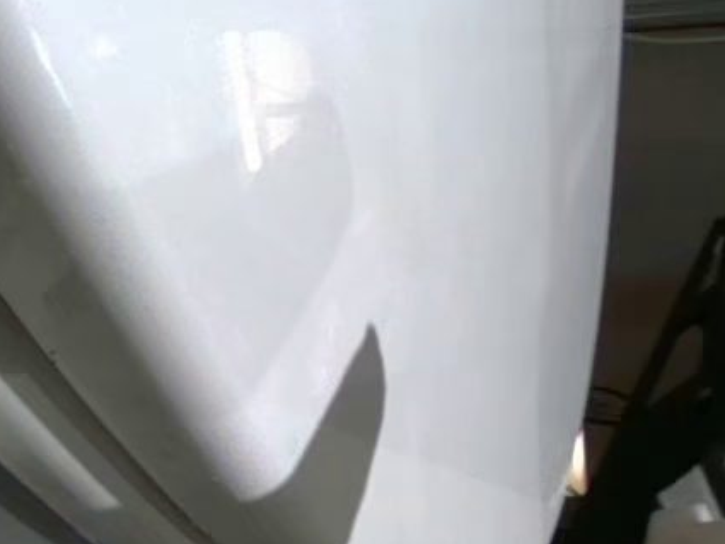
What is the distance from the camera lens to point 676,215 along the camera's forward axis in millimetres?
1438

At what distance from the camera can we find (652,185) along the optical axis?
143.5 centimetres

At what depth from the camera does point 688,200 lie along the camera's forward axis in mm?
1425

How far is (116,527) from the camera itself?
0.141 meters

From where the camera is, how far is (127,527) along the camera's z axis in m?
0.142

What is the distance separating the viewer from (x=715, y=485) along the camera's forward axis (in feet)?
1.675

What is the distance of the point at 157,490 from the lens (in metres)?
0.140
